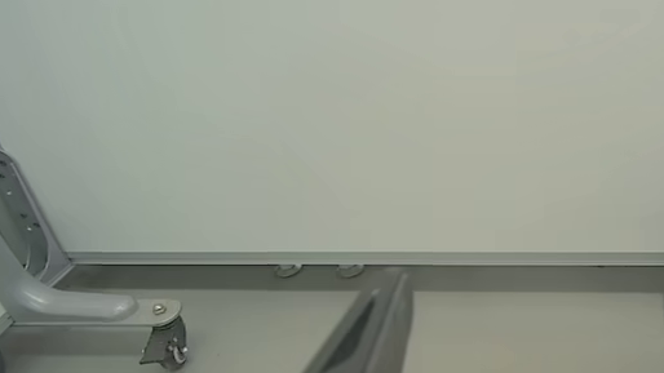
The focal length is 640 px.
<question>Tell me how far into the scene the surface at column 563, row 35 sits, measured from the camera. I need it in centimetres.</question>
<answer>About 63.5 cm</answer>
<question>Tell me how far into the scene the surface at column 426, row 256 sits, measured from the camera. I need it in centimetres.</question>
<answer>About 82.1 cm</answer>
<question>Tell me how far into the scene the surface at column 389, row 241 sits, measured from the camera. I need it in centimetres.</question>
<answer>About 82.9 cm</answer>
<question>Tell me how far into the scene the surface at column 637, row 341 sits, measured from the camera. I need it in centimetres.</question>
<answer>About 68.8 cm</answer>
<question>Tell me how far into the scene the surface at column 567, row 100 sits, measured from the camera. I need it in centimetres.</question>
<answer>About 66.4 cm</answer>
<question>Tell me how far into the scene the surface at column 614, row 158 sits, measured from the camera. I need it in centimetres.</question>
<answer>About 67.4 cm</answer>
